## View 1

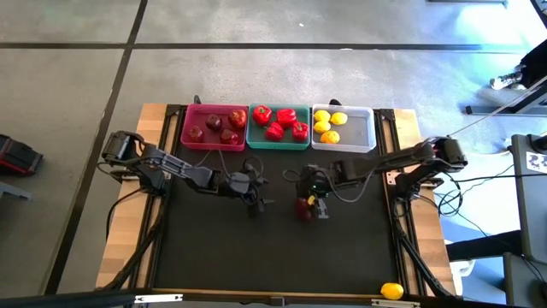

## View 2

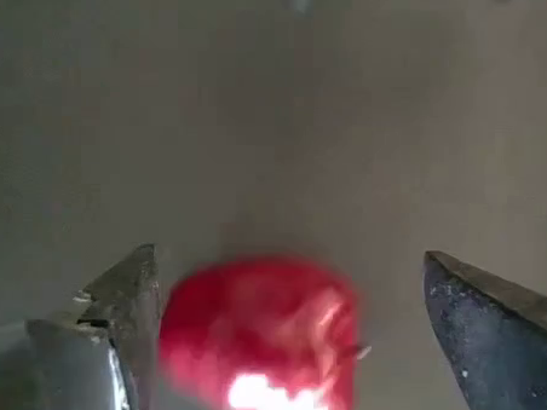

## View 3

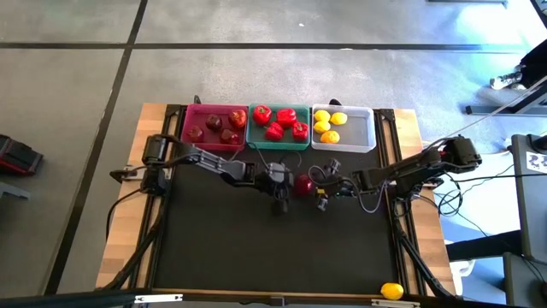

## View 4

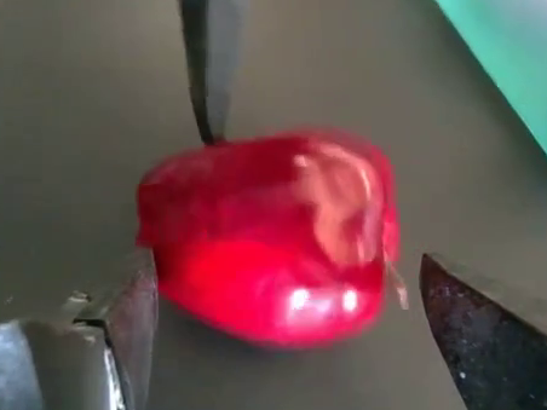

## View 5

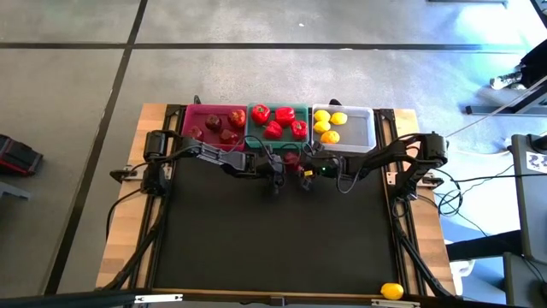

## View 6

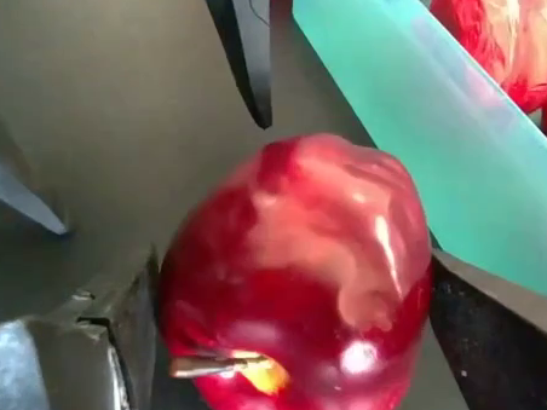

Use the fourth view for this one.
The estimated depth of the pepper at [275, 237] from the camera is 108 millimeters.
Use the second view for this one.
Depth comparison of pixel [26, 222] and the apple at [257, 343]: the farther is pixel [26, 222].
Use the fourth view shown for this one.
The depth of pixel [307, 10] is 242 millimeters.
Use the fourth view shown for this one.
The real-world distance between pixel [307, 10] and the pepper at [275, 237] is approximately 187 millimeters.
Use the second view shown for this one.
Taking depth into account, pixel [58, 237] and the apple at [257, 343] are 141 millimeters apart.
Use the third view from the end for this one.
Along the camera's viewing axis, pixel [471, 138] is 211 millimeters out.
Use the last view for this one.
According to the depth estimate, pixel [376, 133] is 193 millimeters from the camera.
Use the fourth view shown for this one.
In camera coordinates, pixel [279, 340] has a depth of 115 millimeters.
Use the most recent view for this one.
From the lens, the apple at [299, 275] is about 79 millimeters away.
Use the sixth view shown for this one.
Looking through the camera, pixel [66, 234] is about 143 millimeters away.
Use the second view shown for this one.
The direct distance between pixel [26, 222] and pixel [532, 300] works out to 239 millimeters.
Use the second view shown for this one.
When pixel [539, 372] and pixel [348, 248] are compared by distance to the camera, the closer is pixel [539, 372].
